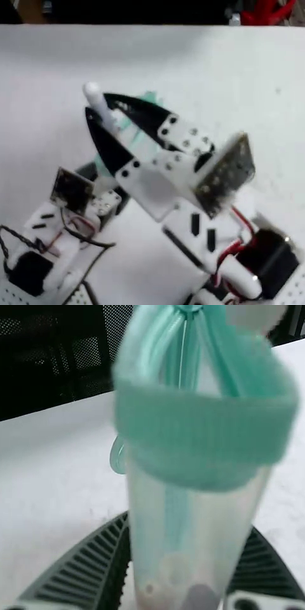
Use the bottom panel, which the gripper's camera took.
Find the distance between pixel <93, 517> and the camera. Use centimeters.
29.0 cm.
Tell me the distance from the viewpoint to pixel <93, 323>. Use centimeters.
59.4 cm.
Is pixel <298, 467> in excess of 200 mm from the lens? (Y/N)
Y.
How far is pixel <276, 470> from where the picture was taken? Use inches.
12.7 in.
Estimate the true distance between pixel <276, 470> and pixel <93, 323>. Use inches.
18.7 in.
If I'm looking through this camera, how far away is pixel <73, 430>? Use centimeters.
40.4 cm.
